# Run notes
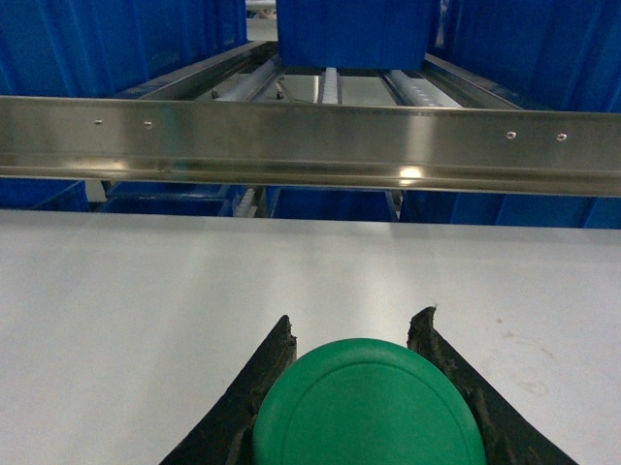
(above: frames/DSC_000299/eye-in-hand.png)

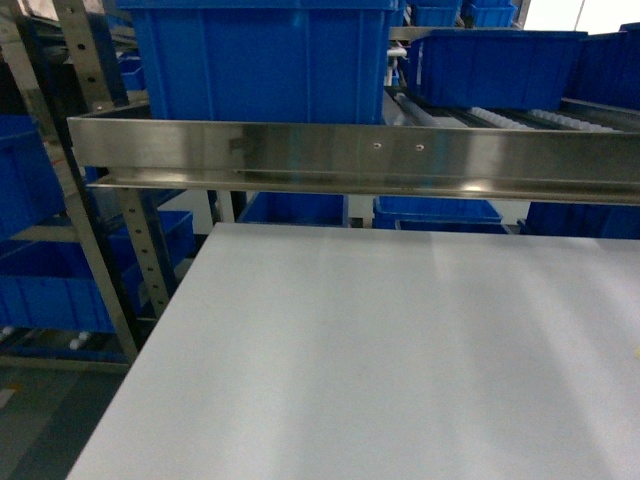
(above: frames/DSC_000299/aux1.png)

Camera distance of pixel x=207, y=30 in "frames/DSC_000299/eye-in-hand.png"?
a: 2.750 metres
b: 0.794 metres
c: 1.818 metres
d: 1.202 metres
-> b
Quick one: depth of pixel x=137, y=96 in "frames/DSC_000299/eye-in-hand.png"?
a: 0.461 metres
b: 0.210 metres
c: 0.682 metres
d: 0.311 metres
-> a
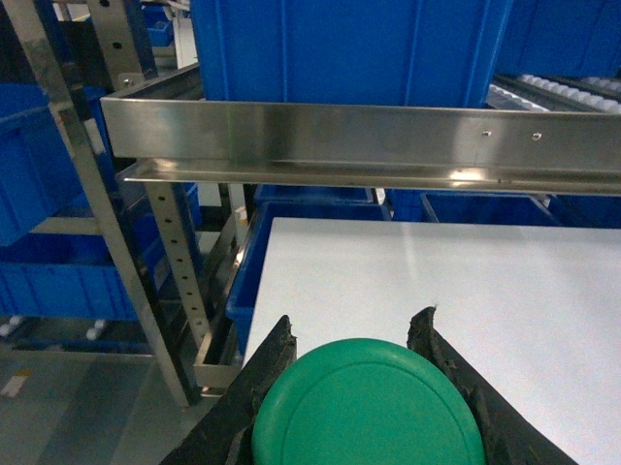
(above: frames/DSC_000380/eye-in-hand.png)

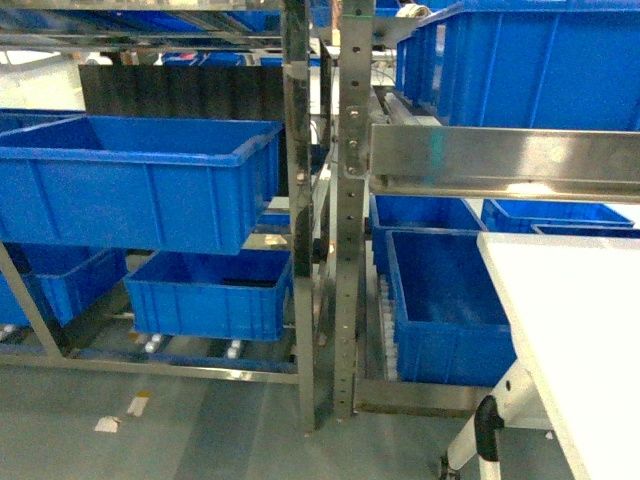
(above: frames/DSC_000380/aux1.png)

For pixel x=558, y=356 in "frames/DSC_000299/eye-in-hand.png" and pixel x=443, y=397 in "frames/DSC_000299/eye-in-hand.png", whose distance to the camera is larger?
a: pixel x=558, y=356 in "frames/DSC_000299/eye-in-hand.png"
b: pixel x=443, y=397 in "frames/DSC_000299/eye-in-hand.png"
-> a
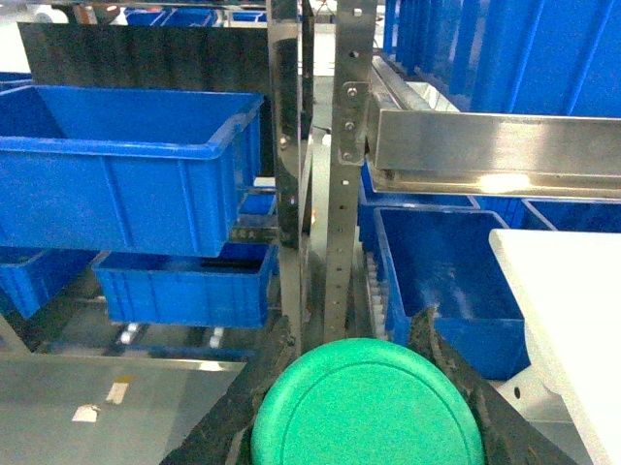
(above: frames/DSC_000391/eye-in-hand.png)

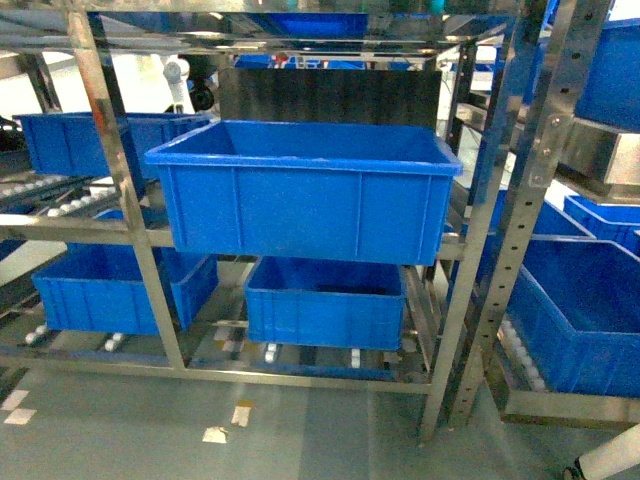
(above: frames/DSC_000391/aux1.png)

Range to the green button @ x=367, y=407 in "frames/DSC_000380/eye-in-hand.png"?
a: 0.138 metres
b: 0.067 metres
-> b
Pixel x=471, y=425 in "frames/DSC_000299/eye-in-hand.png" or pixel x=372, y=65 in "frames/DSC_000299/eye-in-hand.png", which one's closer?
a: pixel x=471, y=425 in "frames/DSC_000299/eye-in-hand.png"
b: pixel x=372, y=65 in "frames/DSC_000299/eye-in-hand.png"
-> a
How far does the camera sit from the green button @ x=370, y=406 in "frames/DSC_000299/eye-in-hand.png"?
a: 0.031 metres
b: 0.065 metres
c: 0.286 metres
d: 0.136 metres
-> b
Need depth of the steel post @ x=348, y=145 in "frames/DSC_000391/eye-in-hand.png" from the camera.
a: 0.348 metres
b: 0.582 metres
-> b
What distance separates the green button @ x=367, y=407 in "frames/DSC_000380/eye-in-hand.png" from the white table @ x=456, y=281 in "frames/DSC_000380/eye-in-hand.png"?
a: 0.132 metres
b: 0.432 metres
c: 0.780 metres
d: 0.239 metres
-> b
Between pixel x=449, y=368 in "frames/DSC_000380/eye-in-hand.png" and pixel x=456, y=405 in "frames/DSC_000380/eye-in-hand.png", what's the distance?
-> 0.008 metres
